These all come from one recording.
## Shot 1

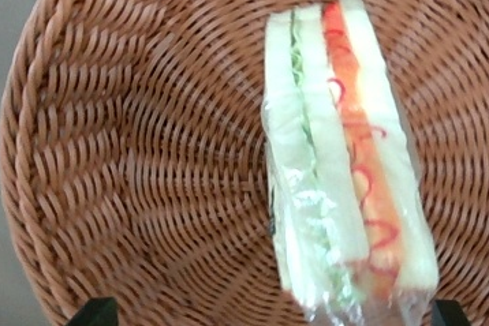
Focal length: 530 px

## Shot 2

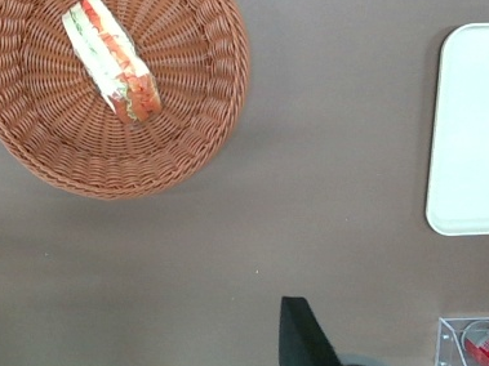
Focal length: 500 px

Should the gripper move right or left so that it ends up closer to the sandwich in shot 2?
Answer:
left
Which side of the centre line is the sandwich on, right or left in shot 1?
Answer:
right
